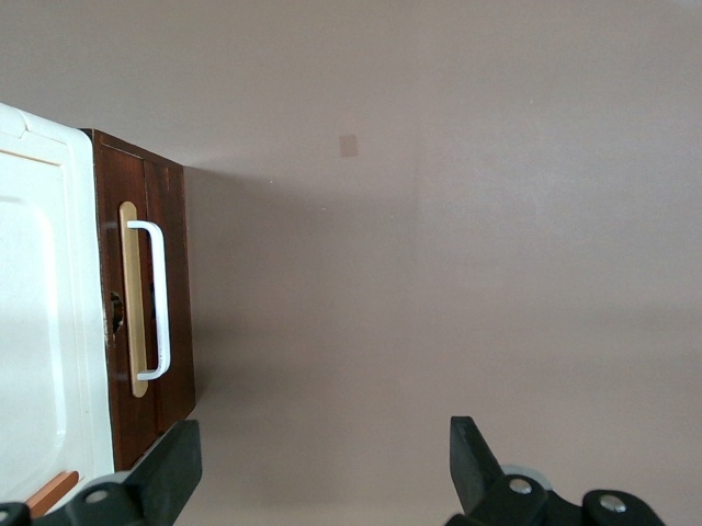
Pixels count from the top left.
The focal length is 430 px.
Operator: Compute the depth of pixel <675, 398> in camera coordinates.
Robot: 62.0 centimetres
Operator: Depth-wise, pixel <117, 493> or pixel <212, 59>: which comes first?
Robot: Pixel <117, 493>
Operator: What's the z-distance of pixel <359, 350> from the camera?
Robot: 61.1 centimetres
Operator: How far is pixel <180, 398> away from pixel <675, 398>?
Robot: 70.4 centimetres
Operator: Estimate how far from the lens pixel <579, 137> is.
Robot: 58.0 centimetres
Operator: Give me the depth of pixel <677, 269>.
Robot: 60.0 centimetres
